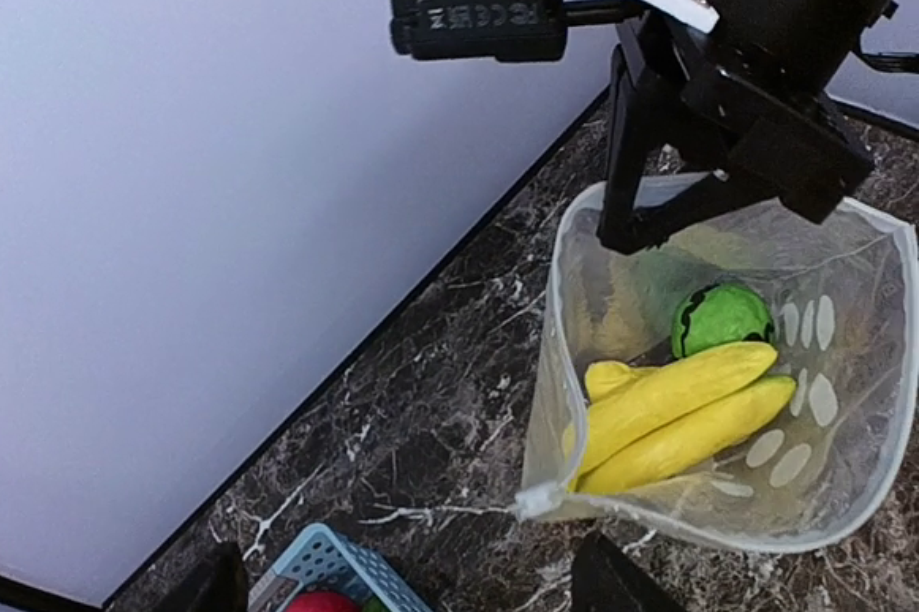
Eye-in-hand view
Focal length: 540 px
**Question:** When the banana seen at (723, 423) is dragged toward the photo's centre, which side of it trails, left or right? Answer in JSON.
**Answer:** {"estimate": "right"}

**Question:** If a plan requires the banana to be left of the gripper in the camera view, is that requirement met? Answer in JSON.
**Answer:** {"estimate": "no"}

**Question:** A person stands in front of the camera, facing it. Which of their hands, left or right, is farther from the basket seen at (320, 560)? Answer in JSON.
**Answer:** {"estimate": "left"}

